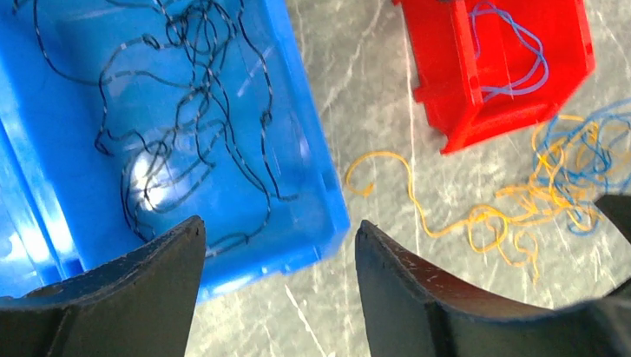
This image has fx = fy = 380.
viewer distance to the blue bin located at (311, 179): 23.1 centimeters
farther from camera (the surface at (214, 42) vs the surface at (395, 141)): the surface at (395, 141)
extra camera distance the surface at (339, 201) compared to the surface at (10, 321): 17.5 centimeters
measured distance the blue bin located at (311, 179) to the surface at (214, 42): 14.7 centimeters
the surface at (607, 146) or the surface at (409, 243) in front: the surface at (409, 243)
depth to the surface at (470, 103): 28.4 centimeters
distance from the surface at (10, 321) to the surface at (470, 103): 29.4 centimeters
